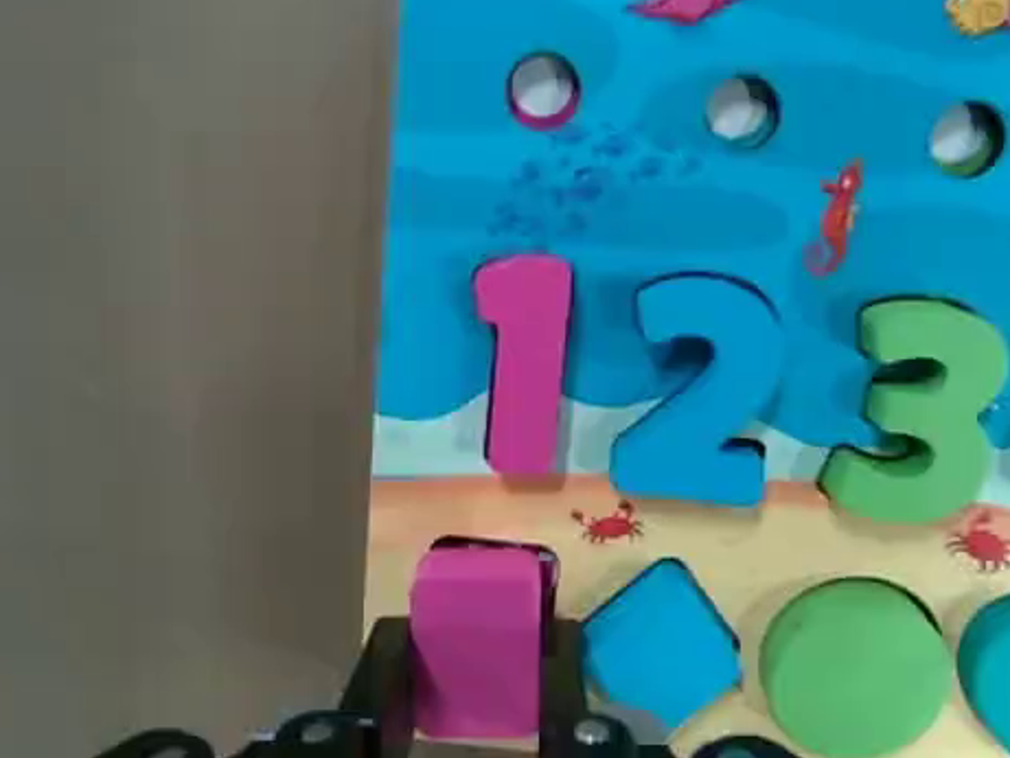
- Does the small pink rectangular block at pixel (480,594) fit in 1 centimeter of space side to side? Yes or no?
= No.
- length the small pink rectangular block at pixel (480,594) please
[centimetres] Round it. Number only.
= 3
